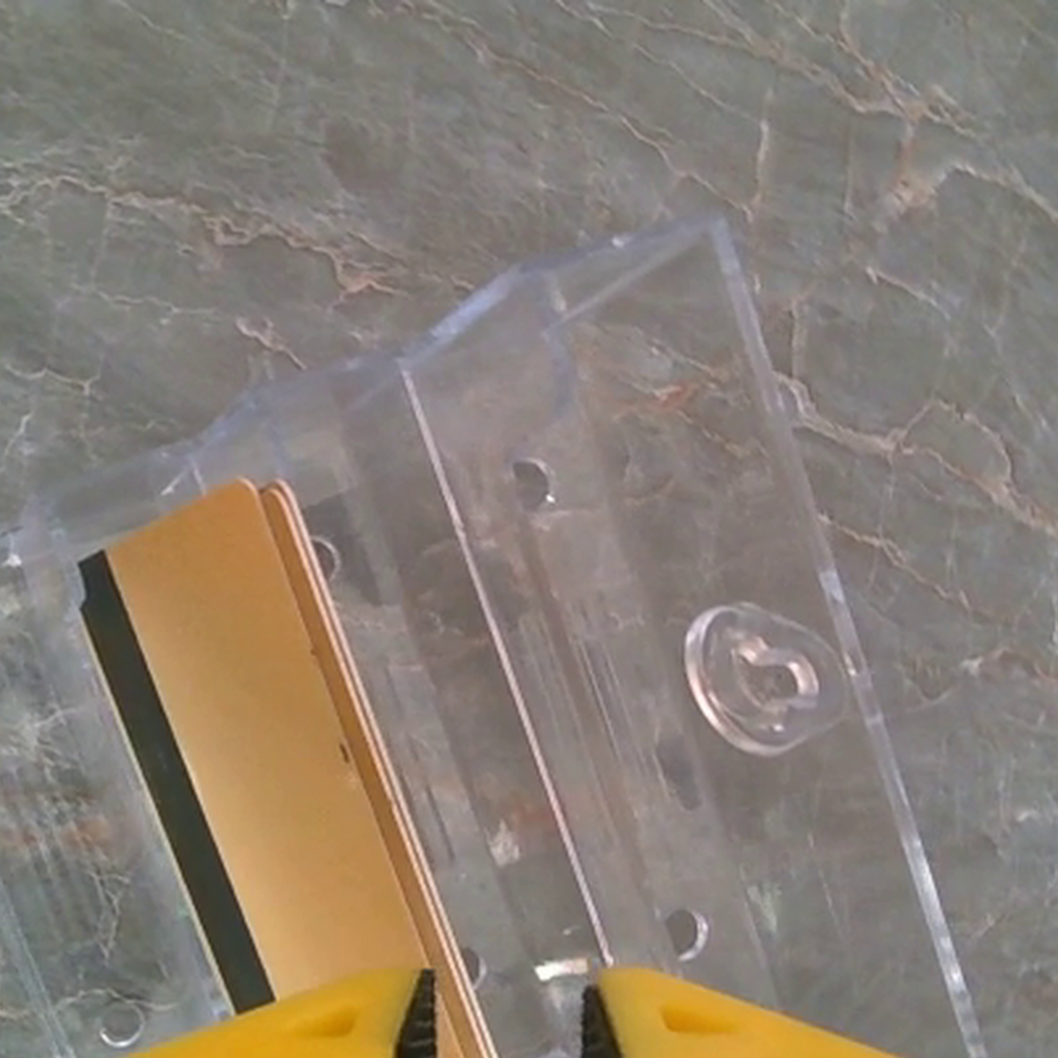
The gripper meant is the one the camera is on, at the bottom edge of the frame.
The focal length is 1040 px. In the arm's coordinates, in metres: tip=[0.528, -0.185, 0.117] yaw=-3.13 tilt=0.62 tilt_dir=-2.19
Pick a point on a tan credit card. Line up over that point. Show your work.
Tan credit card: pixel (219, 580)
Spot straight below the gripper: (427, 952)
Error right in the image ≈ -0.022 m
Error up in the image ≈ 0.042 m
Image right, in the arm's axes = (cos(yaw), sin(yaw)) = (cos(-3.13), sin(-3.13)) = (-1.000, -0.012)
Image up, in the arm's axes = (-sin(yaw), cos(yaw)) = (0.012, -1.000)
Move = error right × image right + error up × image up = -0.022 × (-1.000, -0.012) + 0.042 × (0.012, -1.000) = (0.023, -0.042) m
Goal = tip + move = (0.528, -0.185) + (0.023, -0.042) = (0.551, -0.227) m
Distance to move = √(0.023² + (-0.042)²) = 0.048 m
Lined up already (within 0.02 m)? 0.048 ≥ 0.02, so no
